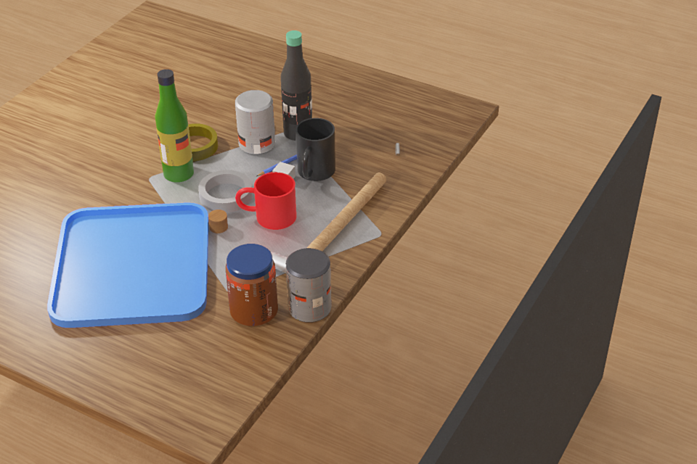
Prompt: the spot at [463, 362] further than 5m from cam
Response: No

Prompt: Is the distance from the camera to the jar at [251, 284] smaller than the distance from the camera to the mug at [315, 148]?
Response: Yes

Prompt: depth from camera for the bottle at [295, 86]
Measure in metres.
Response: About 2.22m.

Prompt: what is distance of the spot at [115, 246] to the camera
Measure in metres.
Response: Roughly 2.06m from the viewpoint.

Prompt: How far into the scene is the tray at [131, 265], counting from the camera? Measure in metres.
Response: About 2.02m.

Prompt: Camera distance of the spot at [527, 402]? Measure in metres.
Response: Roughly 1.99m.

Prompt: Based on this photo, what's the distance between the jar at [251, 284] and the bottle at [295, 86]? Measure in metres.
Response: Roughly 0.53m in a straight line.

Prompt: Determine whether the spot at [204, 251] is positioned farther from the camera than the spot at [323, 44].
Response: No

